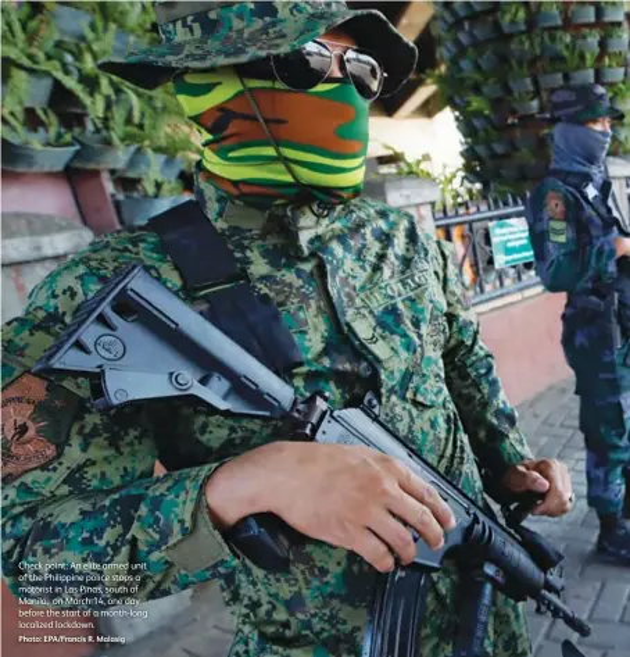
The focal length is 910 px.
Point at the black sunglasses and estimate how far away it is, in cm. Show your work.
Location: (319, 68)
Endpoints: (239, 64), (386, 74)
Apparent span = sqrt((386 - 239)^2 + (74 - 64)^2) = 147 px
Actual span ≈ 15.4 cm
Depth = focal length * actual span / apparent span = 910 * 15.4 / 147 = 95.3 cm
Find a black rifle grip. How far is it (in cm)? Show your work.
Location: (262, 541)
Endpoints: (235, 525), (289, 557)
Apparent span = sqrt((289 - 235)^2 + (557 - 525)^2) = 63 px
Actual span ≈ 5.6 cm
Depth = focal length * actual span / apparent span = 910 * 5.6 / 63 = 80.9 cm
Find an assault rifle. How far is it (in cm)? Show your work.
Location: (237, 382)
Endpoints: (83, 303), (587, 632)
Apparent span = sqrt((587 - 83)^2 + (632 - 303)^2) = 602 px
Actual span ≈ 57.3 cm
Depth = focal length * actual span / apparent span = 910 * 57.3 / 602 = 86.6 cm
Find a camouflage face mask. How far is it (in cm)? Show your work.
Location: (293, 128)
Endpoints: (185, 111), (364, 160)
Apparent span = sqrt((364 - 185)^2 + (160 - 111)^2) = 186 px
Actual span ≈ 19.8 cm
Depth = focal length * actual span / apparent span = 910 * 19.8 / 186 = 96.9 cm
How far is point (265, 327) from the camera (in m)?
0.930
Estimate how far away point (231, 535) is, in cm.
82.2
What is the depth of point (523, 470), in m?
1.104
